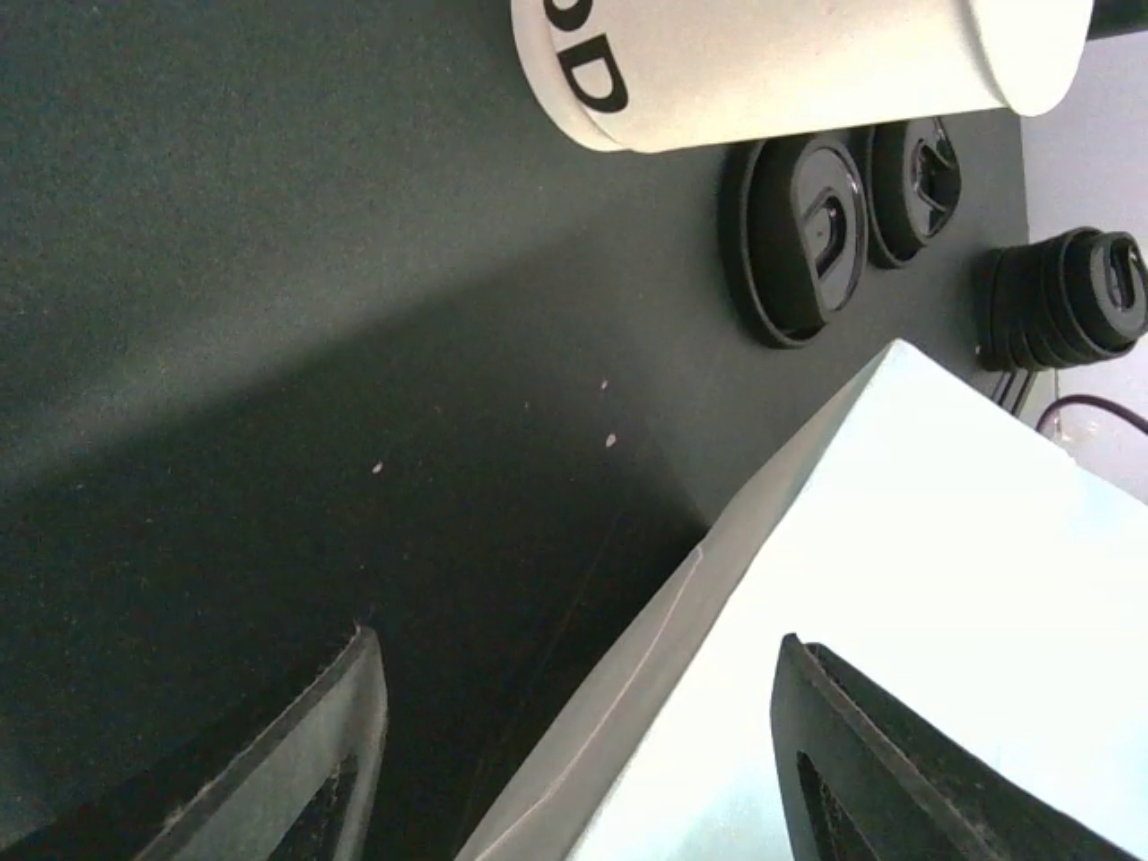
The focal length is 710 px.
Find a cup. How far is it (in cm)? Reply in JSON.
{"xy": [643, 76], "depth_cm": 16.0}
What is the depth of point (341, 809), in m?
0.082
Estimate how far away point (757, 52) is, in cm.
13.9
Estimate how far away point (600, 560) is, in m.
0.218
